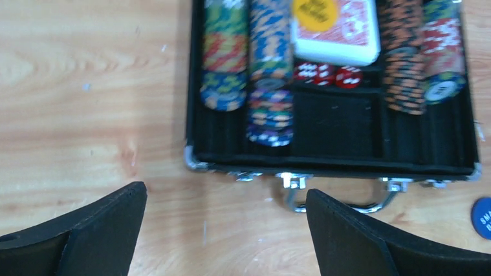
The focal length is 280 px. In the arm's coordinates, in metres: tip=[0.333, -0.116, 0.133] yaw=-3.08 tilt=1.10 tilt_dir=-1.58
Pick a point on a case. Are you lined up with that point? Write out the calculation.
Case: pixel (384, 145)
Where the gripper would land, going straight down: (207, 204)
Gap right in the image ≈ 0.173 m
Gap up in the image ≈ 0.062 m
Image right, in the arm's axes = (cos(yaw), sin(yaw)) = (cos(-3.08), sin(-3.08)) = (-0.998, -0.062)
Image up, in the arm's axes = (-sin(yaw), cos(yaw)) = (0.062, -0.998)
Move = gap right × image right + gap up × image up = 0.173 × (-0.998, -0.062) + 0.062 × (0.062, -0.998) = (-0.169, -0.073) m
New position = tip + move = (0.333, -0.116) + (-0.169, -0.073) = (0.164, -0.189) m
Distance to move = √((-0.169)² + (-0.073)²) = 0.184 m
Lined up (within 0.02 m)? 0.184 ≥ 0.02, so no
